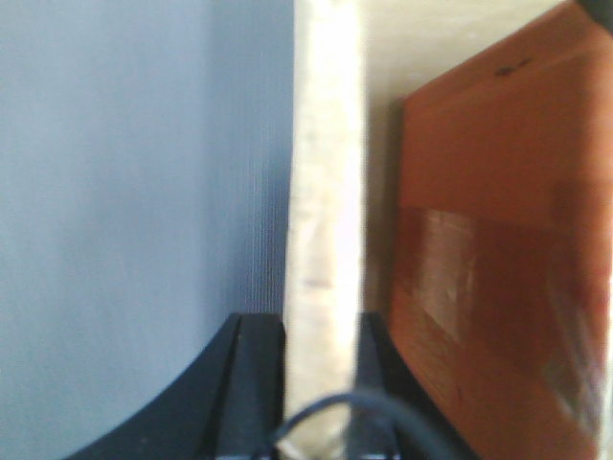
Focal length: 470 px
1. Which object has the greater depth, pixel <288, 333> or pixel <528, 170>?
pixel <528, 170>
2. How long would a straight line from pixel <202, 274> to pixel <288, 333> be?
roughly 24.1 centimetres
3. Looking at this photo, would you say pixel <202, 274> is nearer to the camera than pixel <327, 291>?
no
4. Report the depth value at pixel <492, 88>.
roughly 13.6 centimetres
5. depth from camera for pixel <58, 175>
roughly 32.4 centimetres
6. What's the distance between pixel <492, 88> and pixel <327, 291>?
roughly 8.5 centimetres
